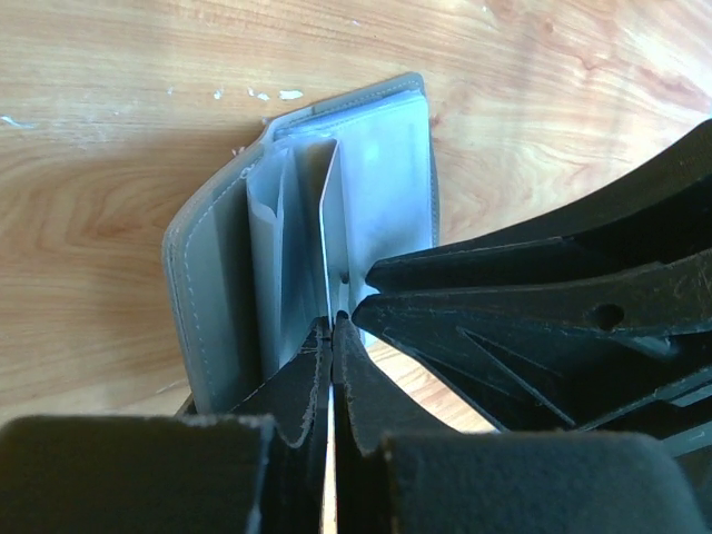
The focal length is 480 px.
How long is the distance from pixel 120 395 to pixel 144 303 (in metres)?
0.029

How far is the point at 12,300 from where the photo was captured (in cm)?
11.5

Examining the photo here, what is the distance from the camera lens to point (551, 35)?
0.264 meters

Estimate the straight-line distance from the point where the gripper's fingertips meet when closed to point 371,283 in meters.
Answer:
0.042

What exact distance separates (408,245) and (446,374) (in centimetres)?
5.5

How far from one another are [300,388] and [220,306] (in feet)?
0.097

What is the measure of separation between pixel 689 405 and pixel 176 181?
0.524ft

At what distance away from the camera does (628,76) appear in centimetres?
35.4

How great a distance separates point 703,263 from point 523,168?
16.8 cm

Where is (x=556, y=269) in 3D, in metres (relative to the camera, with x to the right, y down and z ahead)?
(0.067, 0.001, 0.163)

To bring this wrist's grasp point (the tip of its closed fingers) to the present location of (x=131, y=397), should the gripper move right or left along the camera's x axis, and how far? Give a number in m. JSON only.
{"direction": "left", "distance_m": 0.061}

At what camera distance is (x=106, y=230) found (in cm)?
12.7

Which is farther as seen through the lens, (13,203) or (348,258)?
(348,258)

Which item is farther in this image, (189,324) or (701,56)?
(701,56)

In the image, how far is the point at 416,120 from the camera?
18.5cm

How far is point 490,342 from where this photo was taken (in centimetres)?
15.8

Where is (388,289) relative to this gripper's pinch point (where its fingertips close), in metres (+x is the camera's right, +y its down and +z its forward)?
(0.020, -0.010, 0.039)

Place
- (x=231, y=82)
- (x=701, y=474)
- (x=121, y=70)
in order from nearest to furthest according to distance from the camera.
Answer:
1. (x=121, y=70)
2. (x=231, y=82)
3. (x=701, y=474)

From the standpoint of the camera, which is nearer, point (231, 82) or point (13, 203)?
point (13, 203)

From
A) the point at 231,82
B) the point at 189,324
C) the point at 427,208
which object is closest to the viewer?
the point at 189,324

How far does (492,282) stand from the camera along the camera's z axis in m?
0.173

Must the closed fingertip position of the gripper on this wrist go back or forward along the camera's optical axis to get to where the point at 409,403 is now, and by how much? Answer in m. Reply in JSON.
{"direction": "back", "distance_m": 0.064}

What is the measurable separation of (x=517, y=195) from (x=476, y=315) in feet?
0.511

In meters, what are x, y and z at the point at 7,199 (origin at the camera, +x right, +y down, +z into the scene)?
(-0.082, -0.016, 0.109)

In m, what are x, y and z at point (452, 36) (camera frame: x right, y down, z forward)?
(0.041, -0.098, 0.207)

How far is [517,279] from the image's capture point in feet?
0.557

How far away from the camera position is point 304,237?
13.8cm
